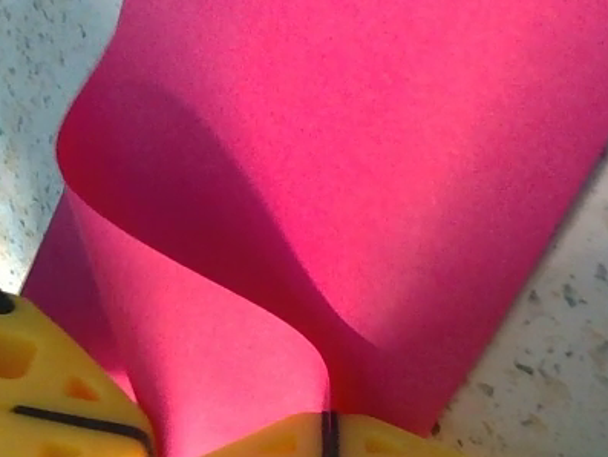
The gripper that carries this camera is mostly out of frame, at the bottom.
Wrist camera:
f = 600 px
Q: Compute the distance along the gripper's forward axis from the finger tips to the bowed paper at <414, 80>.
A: 0.011m.
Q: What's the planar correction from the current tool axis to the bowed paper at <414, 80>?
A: 0.011m right and 0.054m up.
